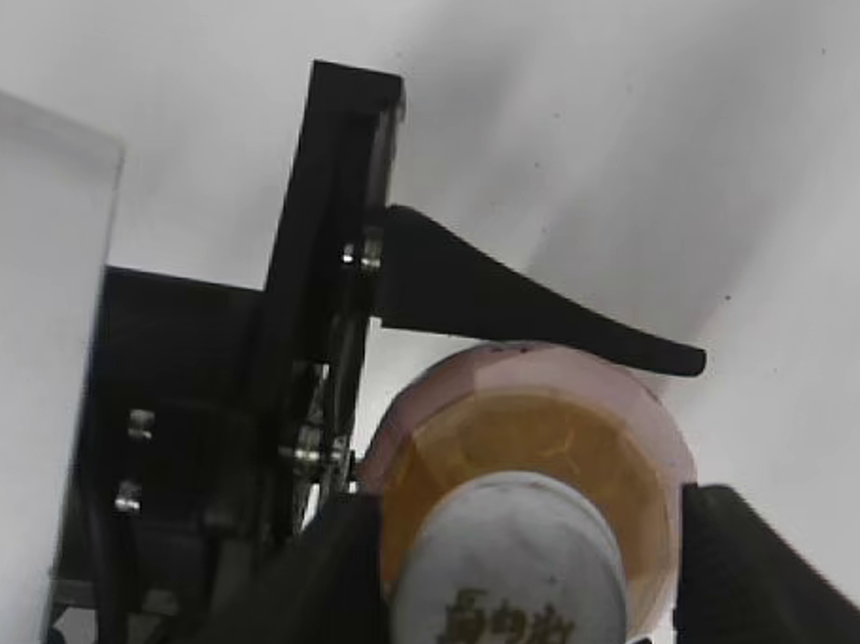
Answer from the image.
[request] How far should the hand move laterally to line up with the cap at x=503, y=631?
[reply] Left 0.3 cm.
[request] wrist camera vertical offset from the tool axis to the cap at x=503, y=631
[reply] Down 0.4 cm.
